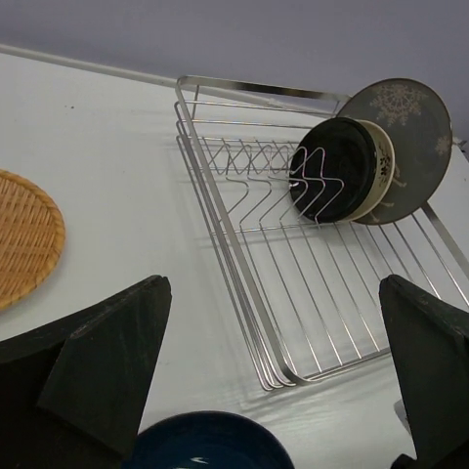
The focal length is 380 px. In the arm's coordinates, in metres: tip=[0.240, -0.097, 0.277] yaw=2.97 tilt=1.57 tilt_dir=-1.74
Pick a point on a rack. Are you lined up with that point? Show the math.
Rack: at (301, 277)
Where the gripper would land if it went straight down: (176, 421)
Gap right in the picture: about 0.135 m
Gap up in the picture: about 0.199 m
Picture right, in the arm's axes = (cos(yaw), sin(yaw)) = (cos(2.97), sin(2.97)) = (-0.985, 0.171)
Picture up, in the arm's axes = (-sin(yaw), cos(yaw)) = (-0.171, -0.985)
Move = gap right * picture right + gap up * picture up = 0.135 * (-0.985, 0.171) + 0.199 * (-0.171, -0.985) = (-0.167, -0.173) m
Goal = tip + move = (0.240, -0.097) + (-0.167, -0.173) = (0.073, -0.270) m
Length of the move = sqrt((-0.167)^2 + (-0.173)^2) = 0.240 m
Lined up (within 0.02 m)? 0.240 >= 0.02, so no
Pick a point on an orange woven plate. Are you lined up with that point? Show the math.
Orange woven plate: at (19, 222)
Where the gripper would land if it went straight down: (176, 421)
Gap right in the picture: about -0.189 m
Gap up in the picture: about 0.178 m
Picture right, in the arm's axes = (cos(yaw), sin(yaw)) = (cos(2.97), sin(2.97)) = (-0.985, 0.171)
Picture up, in the arm's axes = (-sin(yaw), cos(yaw)) = (-0.171, -0.985)
Move = gap right * picture right + gap up * picture up = -0.189 * (-0.985, 0.171) + 0.178 * (-0.171, -0.985) = (0.156, -0.208) m
Goal = tip + move = (0.240, -0.097) + (0.156, -0.208) = (0.396, -0.305) m
Length of the move = sqrt(0.156^2 + (-0.208)^2) = 0.260 m
Lined up (within 0.02 m)? 0.260 >= 0.02, so no
